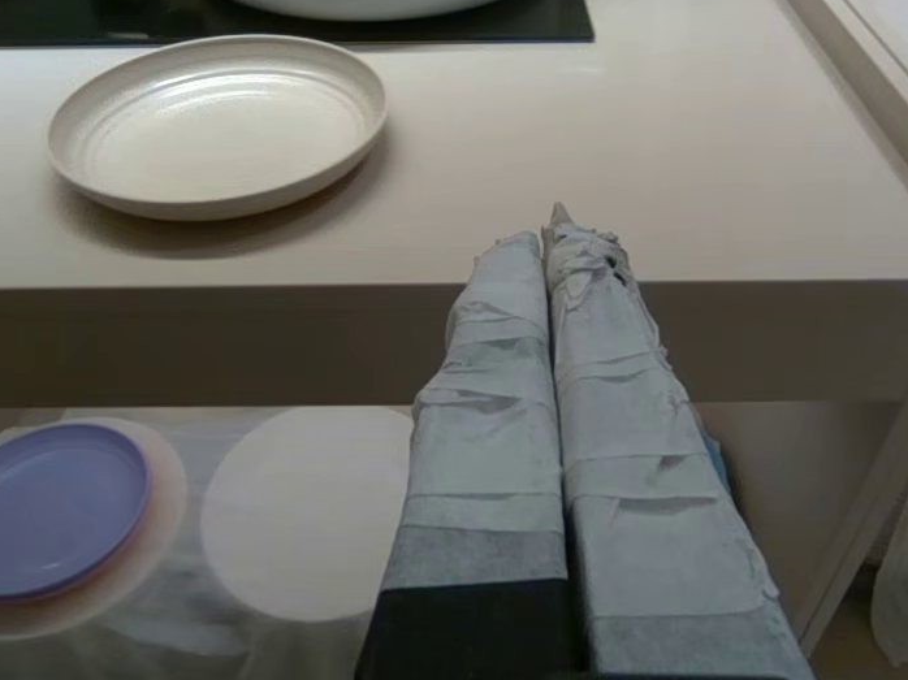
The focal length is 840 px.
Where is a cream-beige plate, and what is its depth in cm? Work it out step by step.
Location: (232, 121)
Endpoints: (49, 152), (386, 104)
Apparent size = √((386 − 49)² + (152 − 104)²) = 340 px
Physical size ≈ 19.5 cm
Distance = focal length × physical size / apparent size = 840 × 19.5 / 340 = 48.2 cm
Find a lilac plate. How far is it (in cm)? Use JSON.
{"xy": [35, 514], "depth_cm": 78.1}
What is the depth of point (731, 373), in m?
0.452
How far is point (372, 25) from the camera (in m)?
0.622
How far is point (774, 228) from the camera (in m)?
0.441
